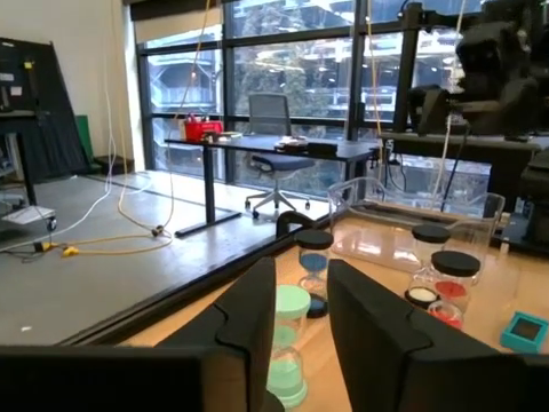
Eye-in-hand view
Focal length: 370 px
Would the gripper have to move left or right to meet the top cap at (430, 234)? Right.
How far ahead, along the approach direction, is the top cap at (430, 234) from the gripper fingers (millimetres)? 314 mm.
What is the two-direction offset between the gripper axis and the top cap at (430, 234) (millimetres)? 189 mm right / 125 mm down.
